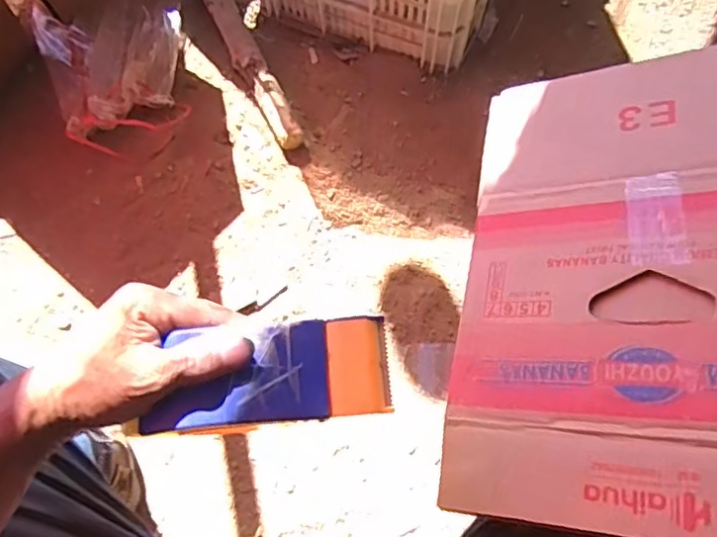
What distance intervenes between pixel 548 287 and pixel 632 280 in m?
0.058

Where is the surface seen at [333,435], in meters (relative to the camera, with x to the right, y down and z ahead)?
(-0.036, 0.238, 0.872)

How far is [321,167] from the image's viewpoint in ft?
3.333

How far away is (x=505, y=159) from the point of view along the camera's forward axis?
0.567 metres

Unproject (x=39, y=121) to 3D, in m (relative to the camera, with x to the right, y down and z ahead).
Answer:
(-0.544, -0.251, 1.017)

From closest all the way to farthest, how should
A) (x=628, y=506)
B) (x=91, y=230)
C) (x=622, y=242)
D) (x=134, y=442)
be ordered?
(x=628, y=506) → (x=622, y=242) → (x=134, y=442) → (x=91, y=230)

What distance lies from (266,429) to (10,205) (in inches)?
22.10

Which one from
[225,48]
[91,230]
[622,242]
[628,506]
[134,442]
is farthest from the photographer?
[225,48]

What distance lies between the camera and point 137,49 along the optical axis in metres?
1.040

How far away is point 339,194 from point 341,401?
67.5cm

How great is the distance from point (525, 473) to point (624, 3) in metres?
1.025

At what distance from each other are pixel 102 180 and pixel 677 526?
0.924 meters

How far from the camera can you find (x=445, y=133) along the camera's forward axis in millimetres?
1030

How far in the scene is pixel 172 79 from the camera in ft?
3.471

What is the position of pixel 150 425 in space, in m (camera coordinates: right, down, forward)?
(-0.123, 0.093, 0.356)

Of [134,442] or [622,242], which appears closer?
[622,242]

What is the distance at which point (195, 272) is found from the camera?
37.04 inches

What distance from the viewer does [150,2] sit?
110.4 centimetres

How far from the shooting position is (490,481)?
42.1 centimetres

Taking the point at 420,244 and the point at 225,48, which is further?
the point at 225,48

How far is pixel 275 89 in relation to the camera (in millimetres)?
1022

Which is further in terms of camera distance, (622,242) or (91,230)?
(91,230)

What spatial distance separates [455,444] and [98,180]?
2.580 ft
